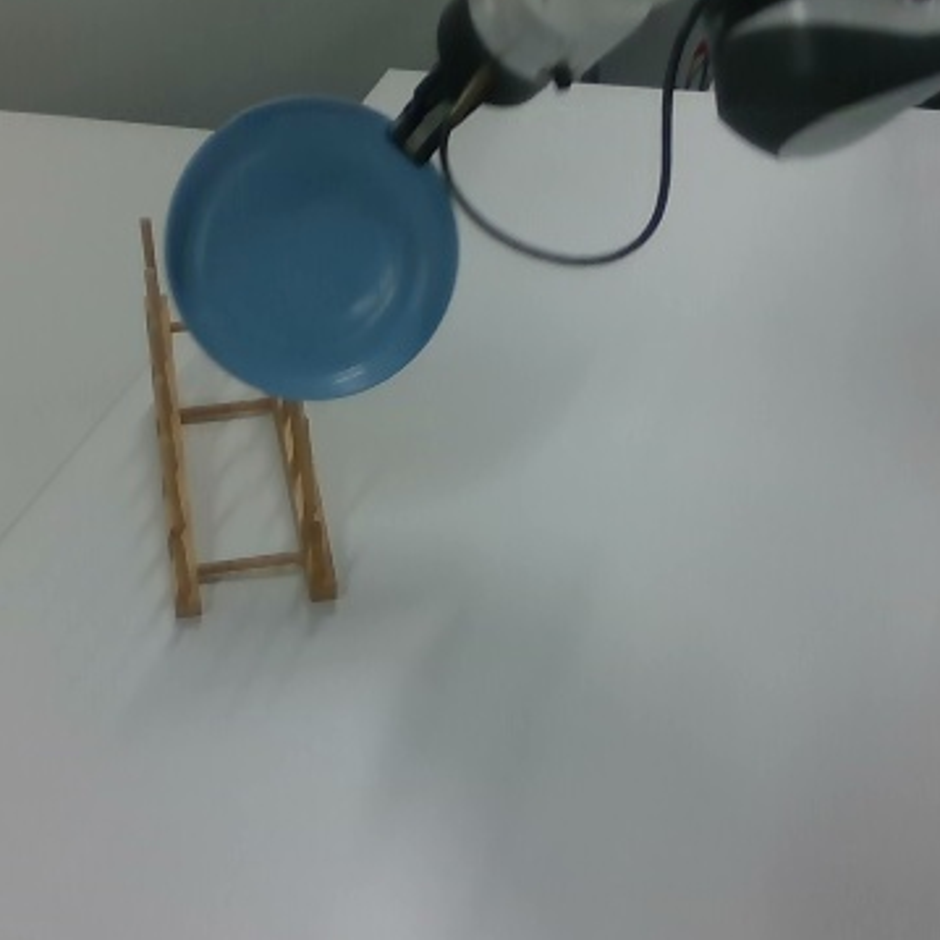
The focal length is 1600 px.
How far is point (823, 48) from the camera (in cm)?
77.1
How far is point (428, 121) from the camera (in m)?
0.95
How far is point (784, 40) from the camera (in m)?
0.78
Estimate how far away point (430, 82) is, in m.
0.97
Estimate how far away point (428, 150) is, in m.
0.95
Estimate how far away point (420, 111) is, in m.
1.00
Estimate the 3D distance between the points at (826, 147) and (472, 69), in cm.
20.4
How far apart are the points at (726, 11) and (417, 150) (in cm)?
21.0
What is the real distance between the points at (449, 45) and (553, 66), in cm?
7.5
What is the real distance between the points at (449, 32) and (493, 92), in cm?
4.2
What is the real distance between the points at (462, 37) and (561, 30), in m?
0.08
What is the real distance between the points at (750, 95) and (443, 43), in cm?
19.5
